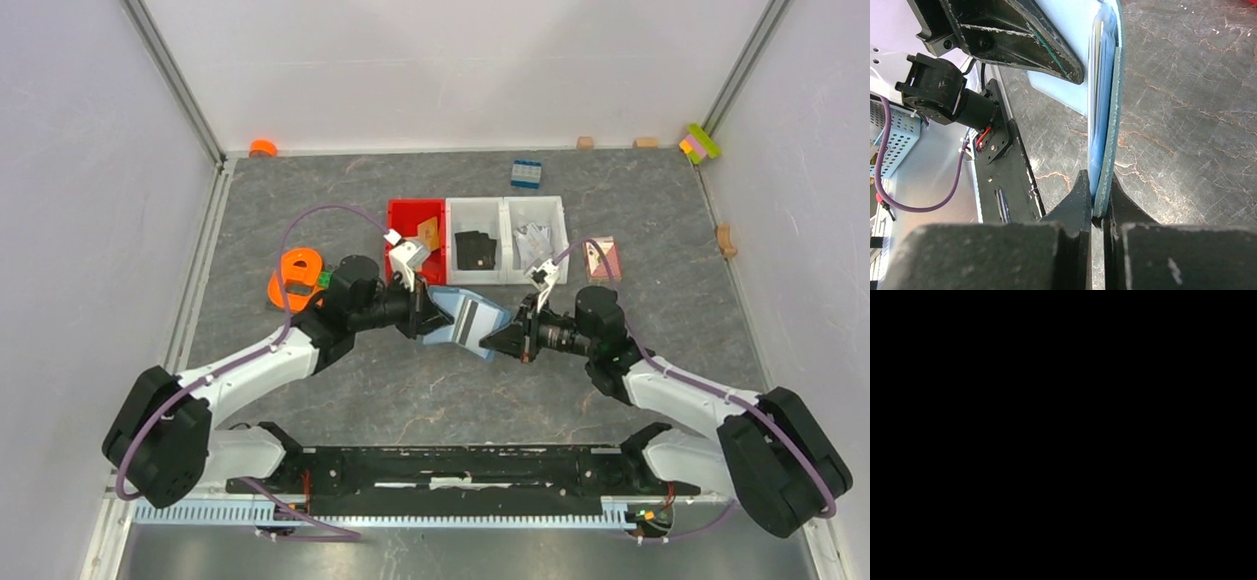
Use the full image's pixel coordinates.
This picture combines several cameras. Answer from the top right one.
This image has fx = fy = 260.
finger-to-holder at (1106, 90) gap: 2.7 inches
